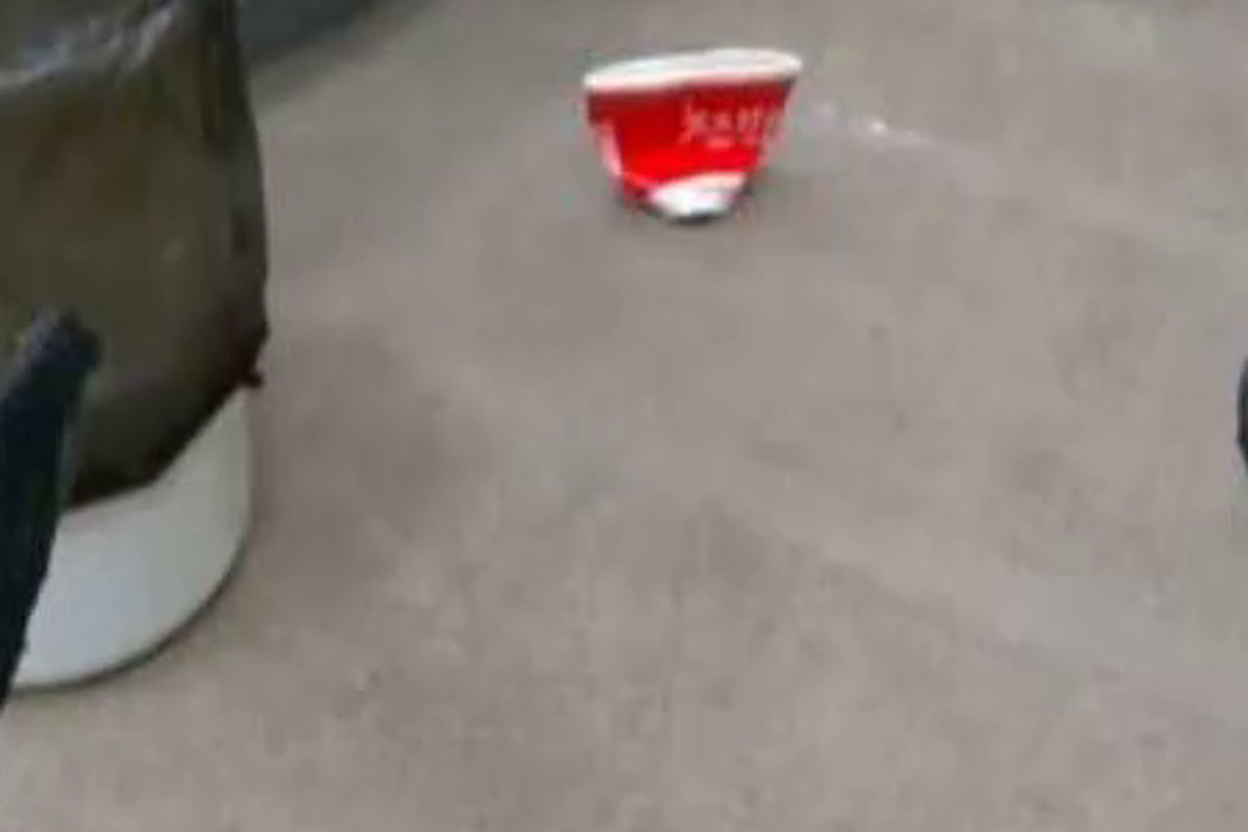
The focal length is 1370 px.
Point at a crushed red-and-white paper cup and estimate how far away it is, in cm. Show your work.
Pixel: (689, 128)
Edges: (601, 147), (780, 126)
Apparent size = sqrt((780 - 601)^2 + (147 - 126)^2) = 180 px
Physical size ≈ 13.6 cm
Depth = focal length * physical size / apparent size = 1370 * 13.6 / 180 = 103.5 cm
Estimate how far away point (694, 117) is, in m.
1.011
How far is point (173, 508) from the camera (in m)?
0.677
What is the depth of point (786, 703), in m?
0.675
